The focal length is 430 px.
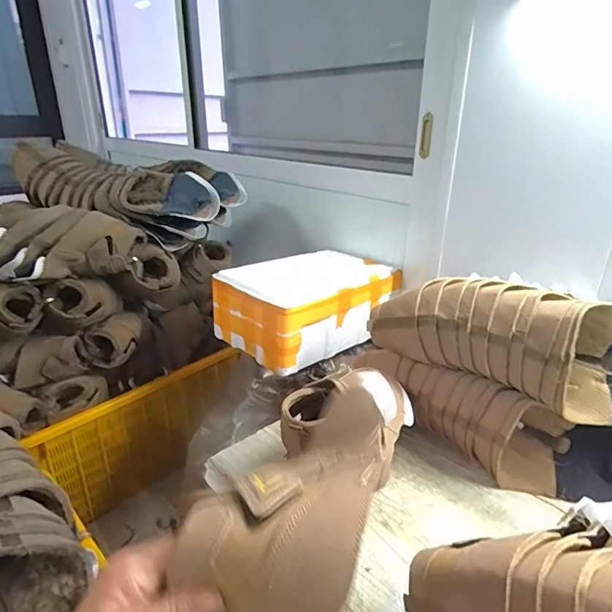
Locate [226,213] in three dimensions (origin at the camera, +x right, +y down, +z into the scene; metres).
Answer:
(-0.231, -0.267, 1.258)

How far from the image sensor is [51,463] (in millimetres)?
1117

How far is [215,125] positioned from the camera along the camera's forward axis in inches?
84.23

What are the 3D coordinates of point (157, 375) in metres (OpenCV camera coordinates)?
(-0.430, 0.202, 1.258)

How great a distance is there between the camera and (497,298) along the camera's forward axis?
678 mm

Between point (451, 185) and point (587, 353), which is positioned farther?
point (451, 185)

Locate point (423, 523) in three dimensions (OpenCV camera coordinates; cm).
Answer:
(17.1, 31.8, 63.3)

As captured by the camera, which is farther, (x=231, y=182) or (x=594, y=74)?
(x=231, y=182)

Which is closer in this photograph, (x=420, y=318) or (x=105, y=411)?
(x=420, y=318)

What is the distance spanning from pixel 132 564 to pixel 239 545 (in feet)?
0.206

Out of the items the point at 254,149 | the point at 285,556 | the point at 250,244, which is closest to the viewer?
the point at 285,556

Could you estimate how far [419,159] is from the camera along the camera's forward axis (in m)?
1.005

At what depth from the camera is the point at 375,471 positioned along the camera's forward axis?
0.316 m

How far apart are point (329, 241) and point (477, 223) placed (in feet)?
2.350

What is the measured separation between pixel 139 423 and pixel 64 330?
35.2 centimetres

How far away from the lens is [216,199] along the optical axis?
43.31 inches

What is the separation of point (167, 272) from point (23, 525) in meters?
0.629

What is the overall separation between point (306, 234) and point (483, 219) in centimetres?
77.5

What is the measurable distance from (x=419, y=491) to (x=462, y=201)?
0.580m

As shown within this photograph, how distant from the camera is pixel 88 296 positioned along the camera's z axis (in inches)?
39.05

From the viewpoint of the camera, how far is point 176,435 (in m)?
1.369

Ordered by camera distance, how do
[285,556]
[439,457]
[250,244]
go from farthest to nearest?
[250,244]
[439,457]
[285,556]

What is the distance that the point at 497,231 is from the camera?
88.1 centimetres
